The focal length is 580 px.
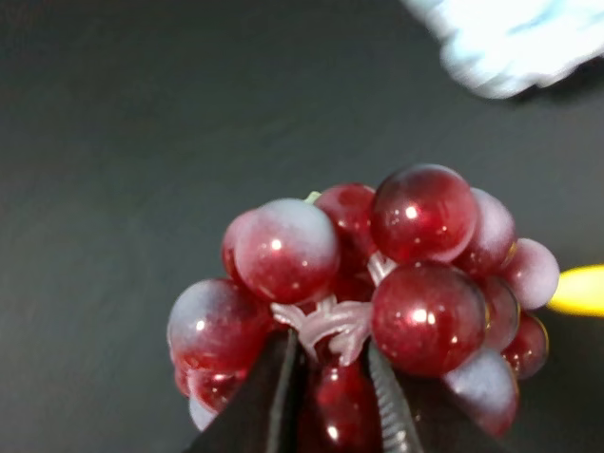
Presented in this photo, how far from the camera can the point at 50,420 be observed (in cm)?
37.6

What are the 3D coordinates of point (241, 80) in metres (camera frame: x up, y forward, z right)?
(0.103, 0.406, -0.043)

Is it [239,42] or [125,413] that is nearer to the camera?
[125,413]

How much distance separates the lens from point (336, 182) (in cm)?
39.4

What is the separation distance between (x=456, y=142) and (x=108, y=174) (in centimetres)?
23.8

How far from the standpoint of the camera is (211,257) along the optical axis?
0.388 metres

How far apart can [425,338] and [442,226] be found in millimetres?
23

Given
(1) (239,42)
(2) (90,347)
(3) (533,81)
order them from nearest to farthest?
(3) (533,81)
(2) (90,347)
(1) (239,42)

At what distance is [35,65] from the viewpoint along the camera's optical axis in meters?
0.410

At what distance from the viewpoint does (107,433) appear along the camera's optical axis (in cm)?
37.4

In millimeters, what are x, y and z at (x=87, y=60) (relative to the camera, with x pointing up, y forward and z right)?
(117, 410, -150)

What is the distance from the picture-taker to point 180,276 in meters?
0.387

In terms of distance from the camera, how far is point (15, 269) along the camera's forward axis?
38.9 cm

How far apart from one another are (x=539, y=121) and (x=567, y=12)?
3.62 inches

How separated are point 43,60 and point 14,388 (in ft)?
0.736

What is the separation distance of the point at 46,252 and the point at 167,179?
0.093 m

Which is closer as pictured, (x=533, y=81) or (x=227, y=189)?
(x=533, y=81)

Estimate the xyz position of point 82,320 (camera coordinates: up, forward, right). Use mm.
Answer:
(-62, 384, -145)

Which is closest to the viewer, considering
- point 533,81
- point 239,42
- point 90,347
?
point 533,81

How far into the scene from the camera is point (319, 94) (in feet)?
1.323

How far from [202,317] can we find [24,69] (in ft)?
1.216

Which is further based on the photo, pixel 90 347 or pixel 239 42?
pixel 239 42

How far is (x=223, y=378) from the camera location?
114mm
